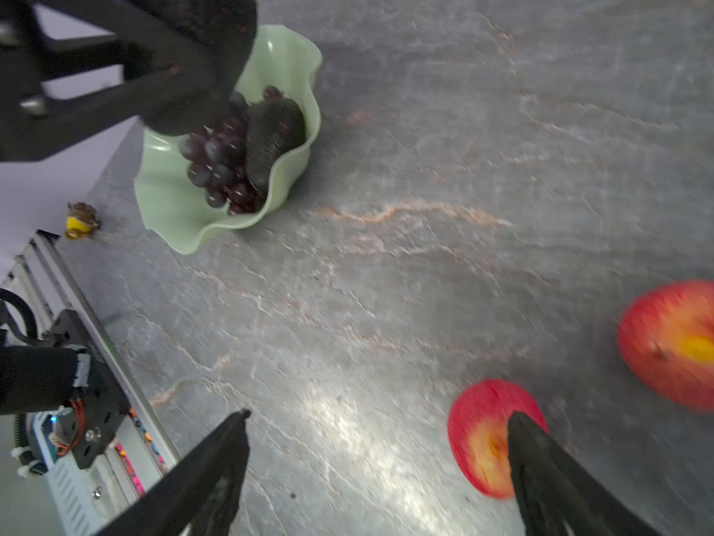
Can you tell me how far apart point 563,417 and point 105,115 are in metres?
0.271

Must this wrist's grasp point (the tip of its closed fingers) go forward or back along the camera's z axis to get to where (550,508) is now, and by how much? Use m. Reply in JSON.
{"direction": "back", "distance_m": 0.021}

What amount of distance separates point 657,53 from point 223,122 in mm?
354

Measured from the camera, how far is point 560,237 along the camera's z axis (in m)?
0.194

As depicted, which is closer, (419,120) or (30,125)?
(30,125)

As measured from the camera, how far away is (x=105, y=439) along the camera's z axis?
0.329 meters

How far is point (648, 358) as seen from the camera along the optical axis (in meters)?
0.132

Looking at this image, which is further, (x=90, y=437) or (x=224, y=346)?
(x=90, y=437)

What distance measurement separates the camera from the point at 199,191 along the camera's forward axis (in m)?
0.348

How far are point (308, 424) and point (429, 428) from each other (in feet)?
0.311

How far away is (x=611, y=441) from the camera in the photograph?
0.159 metres

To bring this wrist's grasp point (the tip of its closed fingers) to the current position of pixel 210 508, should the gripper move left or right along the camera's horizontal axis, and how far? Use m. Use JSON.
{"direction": "left", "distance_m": 0.044}

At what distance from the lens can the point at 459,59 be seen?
0.268 meters

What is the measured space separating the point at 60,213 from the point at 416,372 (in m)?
0.677

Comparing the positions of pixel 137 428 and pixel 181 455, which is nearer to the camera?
pixel 181 455

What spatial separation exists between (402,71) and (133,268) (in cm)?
39.2

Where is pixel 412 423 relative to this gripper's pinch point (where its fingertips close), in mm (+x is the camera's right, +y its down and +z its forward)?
(33, 52, 111)

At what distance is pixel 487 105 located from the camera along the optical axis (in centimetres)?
24.3

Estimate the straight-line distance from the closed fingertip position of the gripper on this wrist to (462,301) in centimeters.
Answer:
13.9

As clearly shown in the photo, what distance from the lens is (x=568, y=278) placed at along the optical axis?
187mm

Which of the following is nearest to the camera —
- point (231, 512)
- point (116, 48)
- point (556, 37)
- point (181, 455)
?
point (231, 512)

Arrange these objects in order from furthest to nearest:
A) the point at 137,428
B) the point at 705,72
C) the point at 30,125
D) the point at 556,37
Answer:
the point at 137,428, the point at 556,37, the point at 705,72, the point at 30,125

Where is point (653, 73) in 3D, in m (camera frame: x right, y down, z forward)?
(0.209, -0.128, 0.194)

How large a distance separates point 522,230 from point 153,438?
1.228ft

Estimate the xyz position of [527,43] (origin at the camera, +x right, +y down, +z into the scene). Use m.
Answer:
(0.146, -0.179, 0.242)

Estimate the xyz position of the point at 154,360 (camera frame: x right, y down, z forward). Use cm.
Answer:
(-21.4, 9.1, 33.7)

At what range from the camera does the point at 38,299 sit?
483 millimetres
